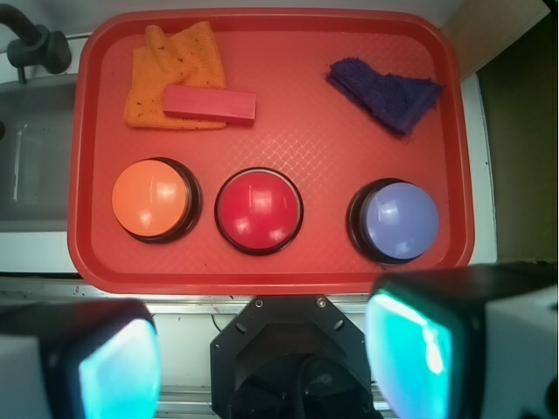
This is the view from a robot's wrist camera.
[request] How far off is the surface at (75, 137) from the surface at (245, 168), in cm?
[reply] 18 centimeters
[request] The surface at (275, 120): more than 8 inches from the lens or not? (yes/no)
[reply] Yes
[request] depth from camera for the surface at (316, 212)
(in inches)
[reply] 12 inches
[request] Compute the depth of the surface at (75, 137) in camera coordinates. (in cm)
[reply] 29 centimeters
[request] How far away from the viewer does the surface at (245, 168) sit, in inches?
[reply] 12 inches
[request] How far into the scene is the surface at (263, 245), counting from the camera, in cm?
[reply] 27 centimeters
